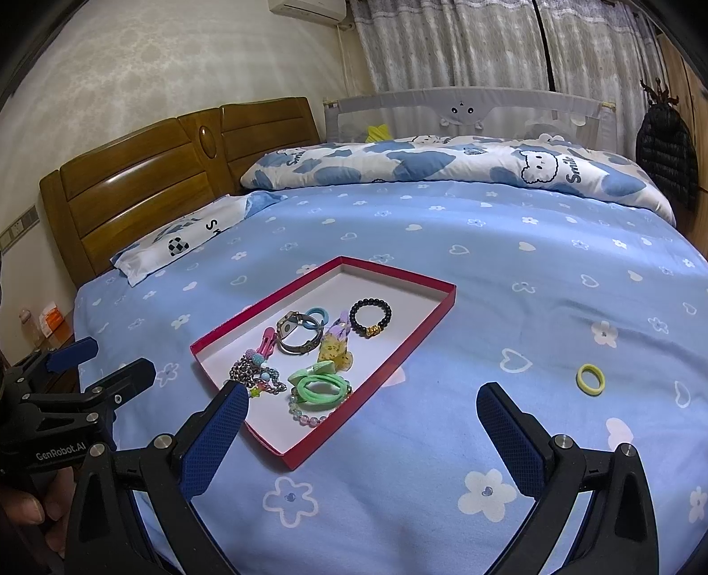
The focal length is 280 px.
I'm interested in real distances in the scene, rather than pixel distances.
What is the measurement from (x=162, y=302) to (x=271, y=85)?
66.18 inches

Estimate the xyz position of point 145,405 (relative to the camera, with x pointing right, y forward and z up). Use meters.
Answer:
(-0.269, 0.252, -0.146)

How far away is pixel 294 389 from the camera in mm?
254

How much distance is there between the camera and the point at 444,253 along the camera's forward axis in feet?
1.55

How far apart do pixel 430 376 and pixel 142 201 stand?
4.289ft

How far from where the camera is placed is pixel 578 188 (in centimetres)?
69.9

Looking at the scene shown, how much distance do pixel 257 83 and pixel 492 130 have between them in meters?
1.47

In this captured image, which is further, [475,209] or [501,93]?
[501,93]

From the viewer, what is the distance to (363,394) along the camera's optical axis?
0.759 feet

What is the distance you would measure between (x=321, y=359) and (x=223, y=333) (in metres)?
0.16

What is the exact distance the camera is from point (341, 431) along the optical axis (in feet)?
0.69

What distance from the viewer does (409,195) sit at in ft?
2.69

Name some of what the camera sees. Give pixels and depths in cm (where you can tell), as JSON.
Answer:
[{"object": "watch", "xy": [298, 332], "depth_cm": 34.8}, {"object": "black bead bracelet", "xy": [371, 315]}, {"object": "yellow charm", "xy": [336, 353], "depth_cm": 27.2}, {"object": "blue bed", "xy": [510, 248], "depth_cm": 45.2}, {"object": "chain", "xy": [251, 373]}, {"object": "blue ring", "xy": [317, 315]}]

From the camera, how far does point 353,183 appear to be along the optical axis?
3.594 ft

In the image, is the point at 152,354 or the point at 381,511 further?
the point at 152,354

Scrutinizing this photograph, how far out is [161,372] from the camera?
0.974 feet

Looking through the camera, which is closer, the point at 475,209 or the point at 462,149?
the point at 475,209

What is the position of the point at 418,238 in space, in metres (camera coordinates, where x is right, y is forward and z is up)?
(0.129, 0.538, 0.099)
